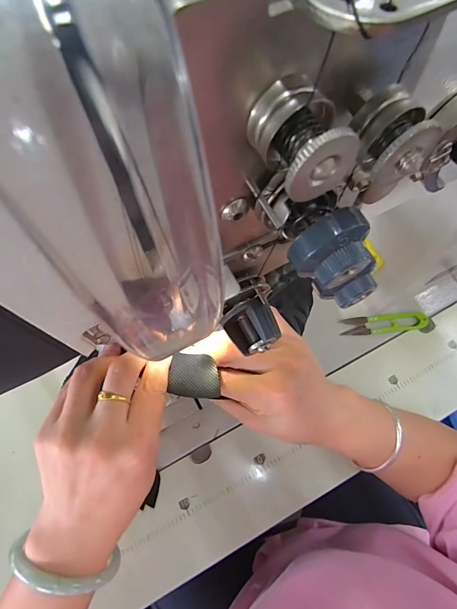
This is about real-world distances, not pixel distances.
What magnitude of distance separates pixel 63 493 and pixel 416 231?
0.36 meters

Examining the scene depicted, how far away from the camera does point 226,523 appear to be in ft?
1.21

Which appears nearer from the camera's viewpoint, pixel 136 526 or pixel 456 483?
pixel 456 483

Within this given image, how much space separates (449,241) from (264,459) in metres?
0.30

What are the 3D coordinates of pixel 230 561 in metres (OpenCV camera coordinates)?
(0.003, 0.364, 0.460)

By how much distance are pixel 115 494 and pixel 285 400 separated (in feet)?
0.38

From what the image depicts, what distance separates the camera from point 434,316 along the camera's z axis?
0.47 meters

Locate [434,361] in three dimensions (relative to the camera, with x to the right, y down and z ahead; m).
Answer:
(0.274, 0.078, 0.451)

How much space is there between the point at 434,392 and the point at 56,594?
442 millimetres

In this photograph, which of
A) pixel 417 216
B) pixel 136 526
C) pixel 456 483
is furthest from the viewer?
pixel 136 526

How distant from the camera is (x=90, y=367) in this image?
215 millimetres

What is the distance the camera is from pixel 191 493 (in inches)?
15.12

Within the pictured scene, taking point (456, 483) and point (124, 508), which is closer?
point (124, 508)

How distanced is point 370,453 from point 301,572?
0.499 ft

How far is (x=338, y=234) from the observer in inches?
3.45

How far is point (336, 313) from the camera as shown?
0.47 metres

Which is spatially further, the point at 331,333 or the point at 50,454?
the point at 331,333

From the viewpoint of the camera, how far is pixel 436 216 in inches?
12.47

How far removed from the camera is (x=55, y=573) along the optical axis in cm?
19.8

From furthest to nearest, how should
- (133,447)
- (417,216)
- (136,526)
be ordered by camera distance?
(136,526)
(417,216)
(133,447)

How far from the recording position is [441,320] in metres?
0.47

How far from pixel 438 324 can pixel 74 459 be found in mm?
468

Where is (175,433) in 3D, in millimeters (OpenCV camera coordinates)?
(-63, 156, 407)
